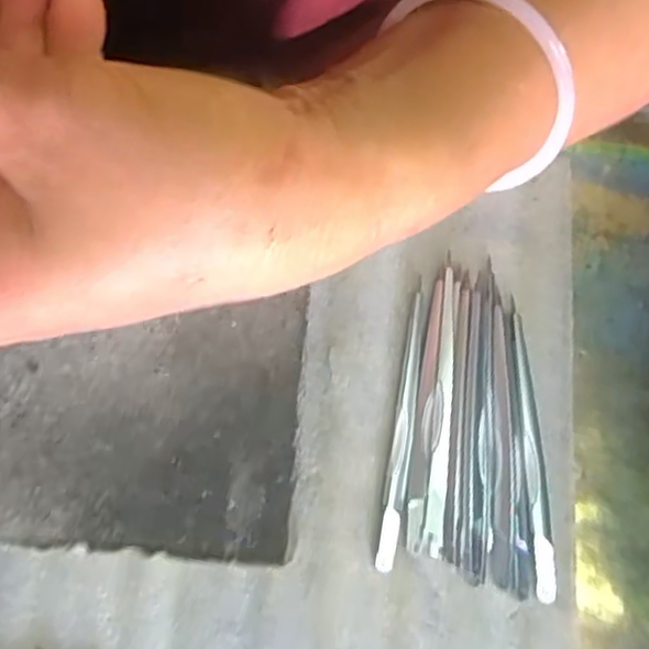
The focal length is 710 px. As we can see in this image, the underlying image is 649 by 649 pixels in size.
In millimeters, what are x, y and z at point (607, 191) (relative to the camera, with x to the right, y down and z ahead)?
(119, -59, 316)

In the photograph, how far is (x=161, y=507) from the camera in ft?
0.74

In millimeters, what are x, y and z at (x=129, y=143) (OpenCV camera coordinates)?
(-37, -34, 127)

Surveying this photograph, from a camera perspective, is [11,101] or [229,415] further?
[229,415]

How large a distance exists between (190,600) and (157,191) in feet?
0.64

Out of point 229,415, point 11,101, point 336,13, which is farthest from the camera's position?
point 336,13

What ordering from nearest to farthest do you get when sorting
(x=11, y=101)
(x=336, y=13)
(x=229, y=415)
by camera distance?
(x=11, y=101)
(x=229, y=415)
(x=336, y=13)

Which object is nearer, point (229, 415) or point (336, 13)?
point (229, 415)

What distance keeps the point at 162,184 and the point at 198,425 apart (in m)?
0.12

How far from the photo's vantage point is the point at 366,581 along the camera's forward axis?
288 mm

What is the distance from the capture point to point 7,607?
0.877 feet

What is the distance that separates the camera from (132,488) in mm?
224

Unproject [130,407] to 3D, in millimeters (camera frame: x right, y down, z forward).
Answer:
(-62, 25, 225)

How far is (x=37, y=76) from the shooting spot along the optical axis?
0.13 m

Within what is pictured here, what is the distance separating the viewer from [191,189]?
0.426 ft

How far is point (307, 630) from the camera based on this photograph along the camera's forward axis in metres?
0.28

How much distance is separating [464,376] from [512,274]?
4.7cm

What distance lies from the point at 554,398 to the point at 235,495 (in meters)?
0.14

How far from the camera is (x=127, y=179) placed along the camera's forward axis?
0.13 metres

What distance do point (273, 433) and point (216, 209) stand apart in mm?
113

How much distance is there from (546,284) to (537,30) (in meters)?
0.14

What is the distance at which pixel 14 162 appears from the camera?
0.13 metres
